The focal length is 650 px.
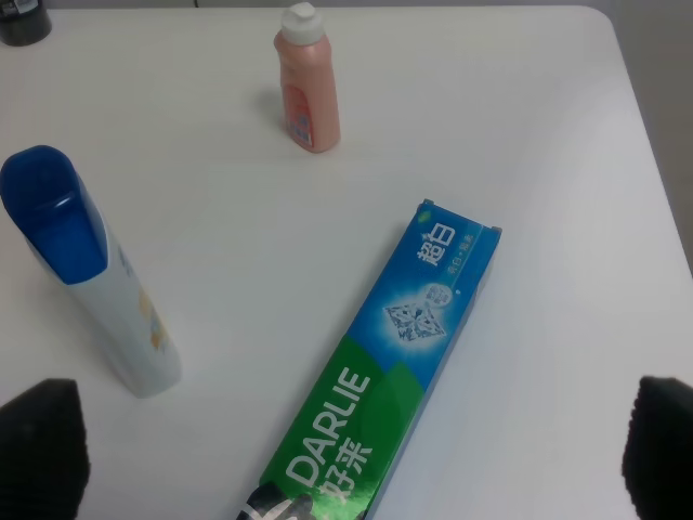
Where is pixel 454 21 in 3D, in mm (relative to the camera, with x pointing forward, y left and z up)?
(620, -104, 229)

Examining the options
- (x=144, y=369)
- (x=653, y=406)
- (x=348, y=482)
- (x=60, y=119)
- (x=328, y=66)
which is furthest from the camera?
(x=60, y=119)

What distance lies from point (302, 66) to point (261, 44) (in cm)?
19.5

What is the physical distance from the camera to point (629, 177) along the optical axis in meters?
0.478

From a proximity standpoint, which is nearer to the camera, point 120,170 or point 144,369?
point 144,369

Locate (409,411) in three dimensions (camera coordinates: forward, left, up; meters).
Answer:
(0.329, -0.033, -0.074)

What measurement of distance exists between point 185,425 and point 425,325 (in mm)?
147

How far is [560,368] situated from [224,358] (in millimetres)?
199

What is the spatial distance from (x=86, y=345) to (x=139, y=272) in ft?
0.200

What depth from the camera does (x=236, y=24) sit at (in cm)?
63.8

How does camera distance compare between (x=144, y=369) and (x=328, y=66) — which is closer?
(x=144, y=369)

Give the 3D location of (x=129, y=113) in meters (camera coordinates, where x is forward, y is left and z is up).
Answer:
(0.556, 0.182, 0.128)

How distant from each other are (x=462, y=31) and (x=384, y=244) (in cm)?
26.9

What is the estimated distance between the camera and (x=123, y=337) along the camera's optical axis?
13.00 inches

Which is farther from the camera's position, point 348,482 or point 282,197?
point 282,197

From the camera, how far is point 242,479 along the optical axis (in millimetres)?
350

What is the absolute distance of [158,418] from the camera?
0.375m

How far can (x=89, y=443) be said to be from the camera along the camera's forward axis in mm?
367

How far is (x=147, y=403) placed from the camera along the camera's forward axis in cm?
38.2

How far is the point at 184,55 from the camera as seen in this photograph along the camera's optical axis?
1.993 ft

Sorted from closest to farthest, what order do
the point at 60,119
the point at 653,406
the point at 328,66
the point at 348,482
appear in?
the point at 653,406 → the point at 348,482 → the point at 328,66 → the point at 60,119

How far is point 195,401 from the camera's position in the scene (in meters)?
0.381

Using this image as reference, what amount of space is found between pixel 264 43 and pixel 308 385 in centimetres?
36.4
